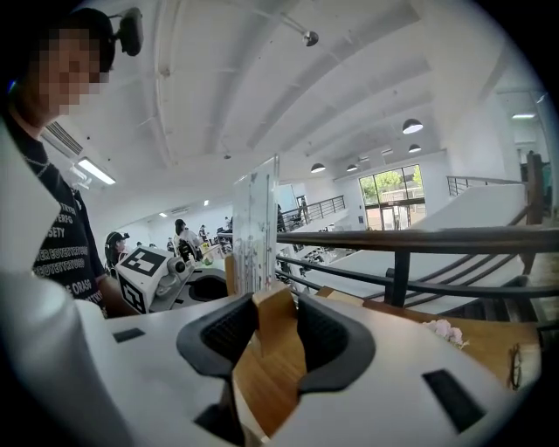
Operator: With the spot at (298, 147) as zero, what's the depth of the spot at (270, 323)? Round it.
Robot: -4.7 meters
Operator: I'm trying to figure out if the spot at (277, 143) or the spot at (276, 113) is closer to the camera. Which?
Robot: the spot at (276, 113)
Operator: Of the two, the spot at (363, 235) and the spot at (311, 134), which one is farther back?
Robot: the spot at (311, 134)
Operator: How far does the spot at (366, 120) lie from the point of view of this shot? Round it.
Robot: 3.4 meters
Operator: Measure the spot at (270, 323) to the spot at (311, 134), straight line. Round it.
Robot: 5.3 meters
